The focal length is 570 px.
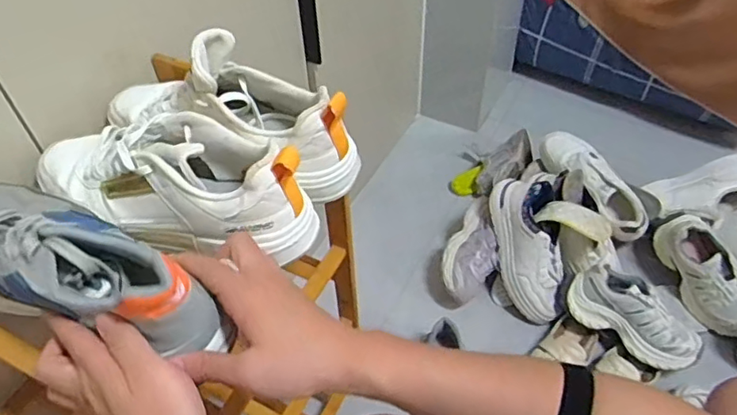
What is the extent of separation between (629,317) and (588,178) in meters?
0.319

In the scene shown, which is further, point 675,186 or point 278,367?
point 675,186

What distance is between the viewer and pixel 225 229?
0.491 m

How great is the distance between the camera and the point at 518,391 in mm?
393

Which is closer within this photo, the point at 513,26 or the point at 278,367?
the point at 278,367

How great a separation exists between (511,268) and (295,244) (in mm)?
767

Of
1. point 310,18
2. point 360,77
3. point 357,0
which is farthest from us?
point 360,77

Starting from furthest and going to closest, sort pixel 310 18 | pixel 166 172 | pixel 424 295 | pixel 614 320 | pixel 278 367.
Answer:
1. pixel 424 295
2. pixel 614 320
3. pixel 310 18
4. pixel 166 172
5. pixel 278 367

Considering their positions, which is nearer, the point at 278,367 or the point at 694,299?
the point at 278,367

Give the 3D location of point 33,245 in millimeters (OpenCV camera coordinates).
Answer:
(-236, 27, 403)

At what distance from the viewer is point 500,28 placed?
5.422 feet

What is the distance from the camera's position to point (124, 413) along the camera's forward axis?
14.31 inches

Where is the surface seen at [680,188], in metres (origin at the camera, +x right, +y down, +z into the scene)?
(0.693, -0.041, 1.268)

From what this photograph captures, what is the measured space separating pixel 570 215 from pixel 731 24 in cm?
60.8

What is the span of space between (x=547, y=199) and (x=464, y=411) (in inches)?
32.37

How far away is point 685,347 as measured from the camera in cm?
106.5

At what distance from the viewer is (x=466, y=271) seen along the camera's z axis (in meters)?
1.186

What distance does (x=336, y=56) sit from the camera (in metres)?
1.590

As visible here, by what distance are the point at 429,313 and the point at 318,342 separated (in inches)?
33.21

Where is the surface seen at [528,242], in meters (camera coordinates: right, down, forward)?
(0.318, 0.070, 1.131)

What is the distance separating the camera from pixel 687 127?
159.3 cm

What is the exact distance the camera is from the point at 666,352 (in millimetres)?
1071

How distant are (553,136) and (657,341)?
50.0cm
